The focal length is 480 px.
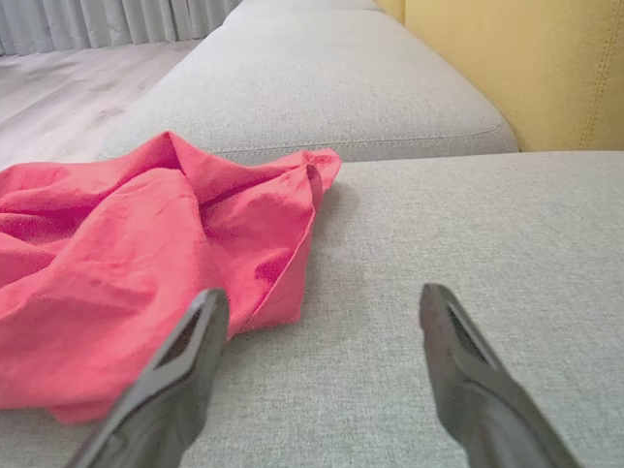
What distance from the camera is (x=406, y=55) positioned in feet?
2.760

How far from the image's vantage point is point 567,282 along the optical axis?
243 mm

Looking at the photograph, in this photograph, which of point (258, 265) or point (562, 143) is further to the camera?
point (562, 143)

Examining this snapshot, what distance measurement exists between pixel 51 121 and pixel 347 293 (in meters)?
2.060

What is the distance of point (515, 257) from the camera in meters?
0.265

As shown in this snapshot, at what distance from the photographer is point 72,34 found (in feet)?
11.330

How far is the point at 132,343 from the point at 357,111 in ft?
1.597

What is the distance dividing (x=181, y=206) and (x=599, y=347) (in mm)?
198

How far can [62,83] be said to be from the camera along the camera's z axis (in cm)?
252.7

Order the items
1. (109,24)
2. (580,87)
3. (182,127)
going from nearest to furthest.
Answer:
(580,87), (182,127), (109,24)

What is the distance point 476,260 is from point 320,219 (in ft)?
0.331

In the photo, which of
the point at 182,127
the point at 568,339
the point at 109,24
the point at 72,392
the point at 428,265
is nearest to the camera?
the point at 72,392

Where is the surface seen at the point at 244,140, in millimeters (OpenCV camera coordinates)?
(-82, -114, 589)

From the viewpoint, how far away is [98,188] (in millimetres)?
280

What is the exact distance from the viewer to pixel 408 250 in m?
0.274

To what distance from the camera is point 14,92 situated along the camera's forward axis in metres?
2.449

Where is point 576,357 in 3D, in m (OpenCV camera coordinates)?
(0.114, 0.053, 0.200)

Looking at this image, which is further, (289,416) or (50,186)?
(50,186)

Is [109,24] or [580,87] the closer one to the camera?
[580,87]

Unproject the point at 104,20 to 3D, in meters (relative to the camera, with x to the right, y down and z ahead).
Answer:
(-1.453, -1.489, 3.418)

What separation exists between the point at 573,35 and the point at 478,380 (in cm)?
57.3

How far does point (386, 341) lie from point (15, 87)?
2.967 m

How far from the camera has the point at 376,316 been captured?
227 mm
